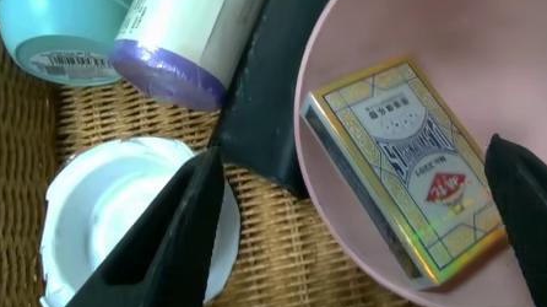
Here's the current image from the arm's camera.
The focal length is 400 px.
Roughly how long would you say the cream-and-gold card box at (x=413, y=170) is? about 9.3 cm
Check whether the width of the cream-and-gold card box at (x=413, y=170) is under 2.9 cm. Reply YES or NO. NO
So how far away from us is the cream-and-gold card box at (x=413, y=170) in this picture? about 17.0 cm
